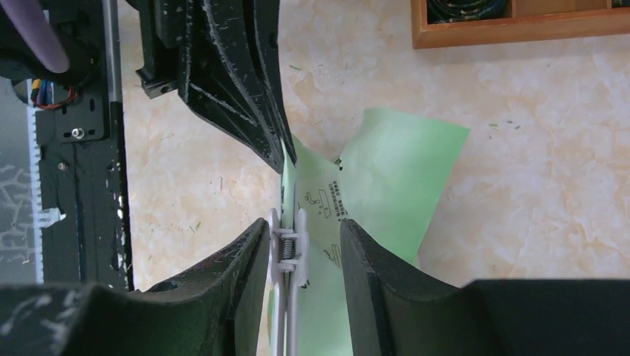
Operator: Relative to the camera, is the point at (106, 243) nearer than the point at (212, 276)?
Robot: no
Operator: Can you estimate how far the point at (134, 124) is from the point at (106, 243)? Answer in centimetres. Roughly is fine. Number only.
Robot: 16
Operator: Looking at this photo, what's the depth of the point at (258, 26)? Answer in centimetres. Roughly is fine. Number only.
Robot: 17
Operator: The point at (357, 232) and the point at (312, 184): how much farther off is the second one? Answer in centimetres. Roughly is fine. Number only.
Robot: 14
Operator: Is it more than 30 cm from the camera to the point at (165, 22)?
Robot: no
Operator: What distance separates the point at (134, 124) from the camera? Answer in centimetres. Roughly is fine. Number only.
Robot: 41
